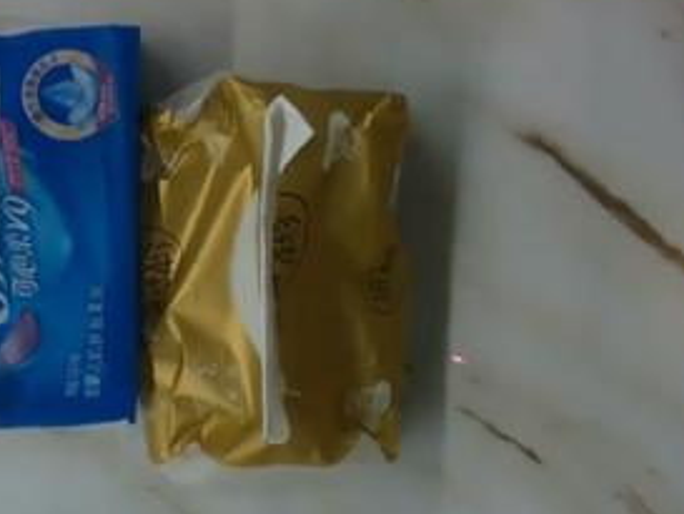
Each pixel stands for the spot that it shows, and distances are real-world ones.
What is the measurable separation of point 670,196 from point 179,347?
19.4 cm

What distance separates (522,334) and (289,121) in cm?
13.7

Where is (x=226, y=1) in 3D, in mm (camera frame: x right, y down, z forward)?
(-42, -94, 416)

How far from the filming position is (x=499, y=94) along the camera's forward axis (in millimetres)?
434

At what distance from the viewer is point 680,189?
0.45m

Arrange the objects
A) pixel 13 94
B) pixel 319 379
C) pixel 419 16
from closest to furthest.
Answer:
pixel 13 94 < pixel 319 379 < pixel 419 16

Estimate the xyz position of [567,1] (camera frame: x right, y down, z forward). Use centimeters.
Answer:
(8.2, -9.5, 43.6)

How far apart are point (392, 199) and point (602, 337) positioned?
105mm

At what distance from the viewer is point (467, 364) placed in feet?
1.43

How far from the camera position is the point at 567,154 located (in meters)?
0.44

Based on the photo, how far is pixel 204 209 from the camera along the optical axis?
0.38 meters

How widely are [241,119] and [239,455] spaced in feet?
0.36

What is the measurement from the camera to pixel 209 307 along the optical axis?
37.2 cm

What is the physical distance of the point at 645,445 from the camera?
0.45m

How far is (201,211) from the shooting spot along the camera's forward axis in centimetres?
37.8

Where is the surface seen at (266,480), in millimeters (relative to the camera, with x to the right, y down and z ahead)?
(-28, 84, 426)

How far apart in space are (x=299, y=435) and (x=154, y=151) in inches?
4.26

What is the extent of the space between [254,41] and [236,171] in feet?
0.24

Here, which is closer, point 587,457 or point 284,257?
point 284,257

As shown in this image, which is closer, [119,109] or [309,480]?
[119,109]

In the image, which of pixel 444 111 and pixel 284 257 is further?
pixel 444 111

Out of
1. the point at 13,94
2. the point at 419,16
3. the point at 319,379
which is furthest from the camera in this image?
the point at 419,16

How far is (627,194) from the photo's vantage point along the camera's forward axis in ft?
1.46
